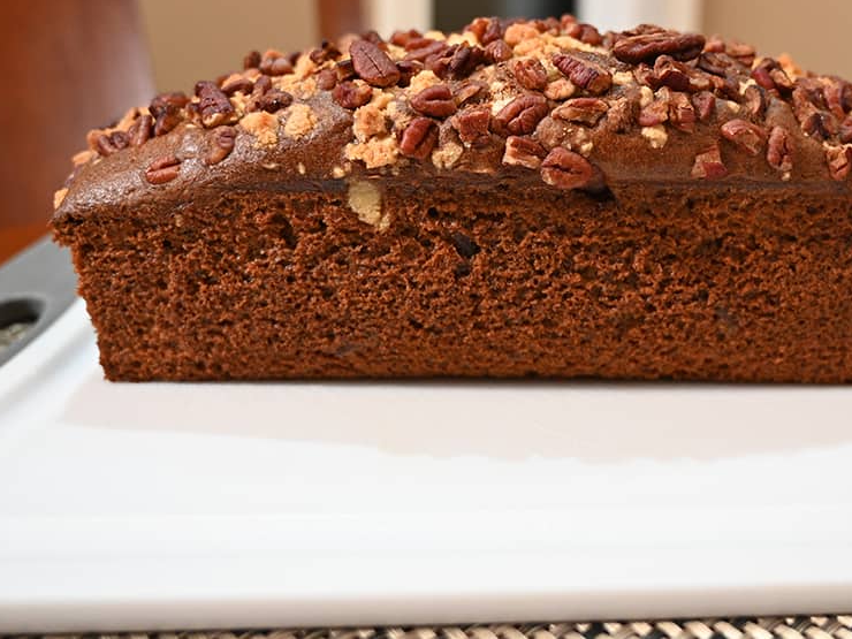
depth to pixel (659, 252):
0.268 m
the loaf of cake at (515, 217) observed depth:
0.263 m
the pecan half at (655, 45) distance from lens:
0.270 m
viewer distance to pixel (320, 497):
0.223 m
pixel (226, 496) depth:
0.223 m
